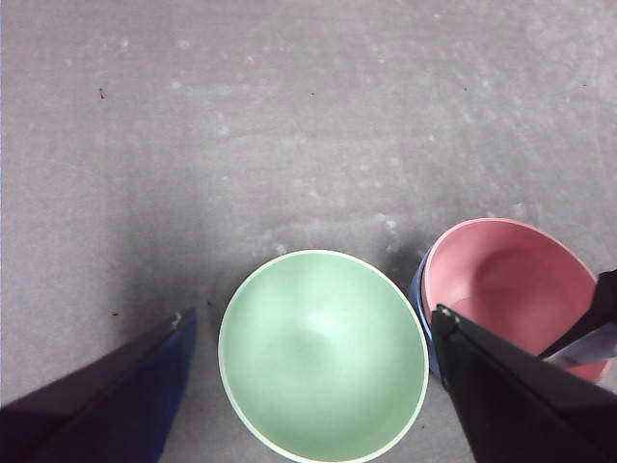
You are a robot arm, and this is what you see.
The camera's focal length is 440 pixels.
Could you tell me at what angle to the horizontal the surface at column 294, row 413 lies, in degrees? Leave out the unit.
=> 43
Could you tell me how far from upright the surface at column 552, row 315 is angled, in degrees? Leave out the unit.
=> 25
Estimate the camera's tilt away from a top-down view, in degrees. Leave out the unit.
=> 33
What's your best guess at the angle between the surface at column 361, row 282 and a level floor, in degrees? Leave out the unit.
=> 74
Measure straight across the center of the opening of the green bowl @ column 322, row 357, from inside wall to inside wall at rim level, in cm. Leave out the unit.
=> 14
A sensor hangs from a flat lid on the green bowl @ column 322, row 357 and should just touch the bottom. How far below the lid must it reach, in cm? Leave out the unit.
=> 7
